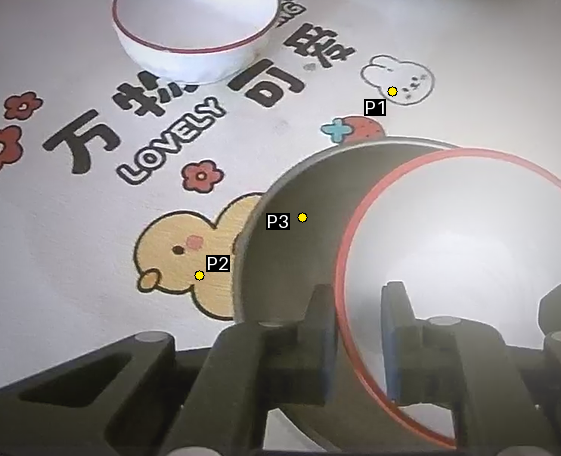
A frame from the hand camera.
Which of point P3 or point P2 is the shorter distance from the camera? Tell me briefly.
It's point P3.
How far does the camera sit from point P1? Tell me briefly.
I'd estimate 29.7 cm.
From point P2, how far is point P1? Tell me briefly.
Approximately 15.0 cm.
